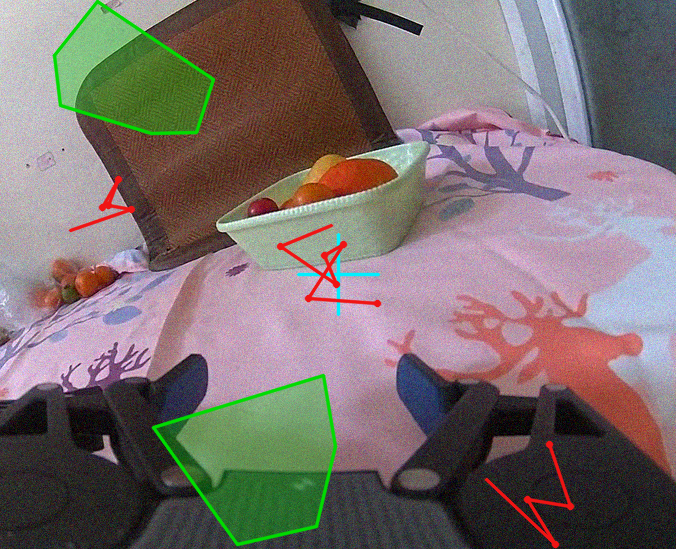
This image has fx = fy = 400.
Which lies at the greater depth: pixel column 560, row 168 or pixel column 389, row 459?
pixel column 560, row 168
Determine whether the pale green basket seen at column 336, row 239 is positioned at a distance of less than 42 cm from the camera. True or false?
true
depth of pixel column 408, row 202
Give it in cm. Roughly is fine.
~30 cm
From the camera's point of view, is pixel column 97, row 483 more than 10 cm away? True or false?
false
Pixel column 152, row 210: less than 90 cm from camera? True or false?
true
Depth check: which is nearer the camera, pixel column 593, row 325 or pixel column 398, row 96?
pixel column 593, row 325
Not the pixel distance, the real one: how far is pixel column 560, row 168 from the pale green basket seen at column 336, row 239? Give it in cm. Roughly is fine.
~24 cm
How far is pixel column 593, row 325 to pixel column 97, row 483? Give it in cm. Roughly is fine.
~19 cm
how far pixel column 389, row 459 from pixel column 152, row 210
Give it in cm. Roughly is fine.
~52 cm
